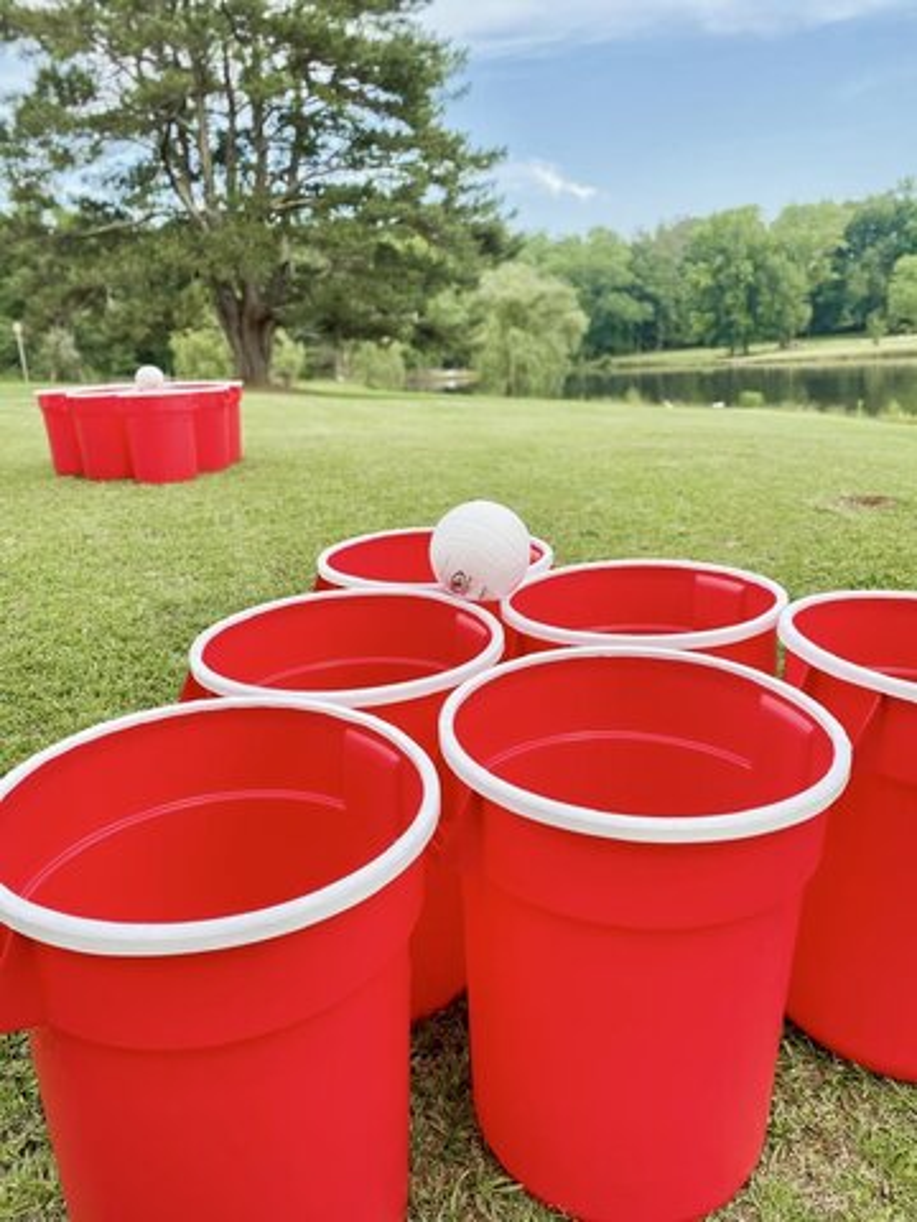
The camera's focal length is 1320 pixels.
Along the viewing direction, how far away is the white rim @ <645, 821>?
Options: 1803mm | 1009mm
1803mm
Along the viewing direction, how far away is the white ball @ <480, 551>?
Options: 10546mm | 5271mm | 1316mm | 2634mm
2634mm
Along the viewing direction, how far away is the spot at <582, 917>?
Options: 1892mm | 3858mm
1892mm
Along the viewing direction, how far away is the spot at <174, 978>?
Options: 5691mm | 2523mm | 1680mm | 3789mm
1680mm
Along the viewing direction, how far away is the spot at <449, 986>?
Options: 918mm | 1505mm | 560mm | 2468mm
2468mm
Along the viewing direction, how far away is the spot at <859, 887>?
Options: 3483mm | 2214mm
2214mm
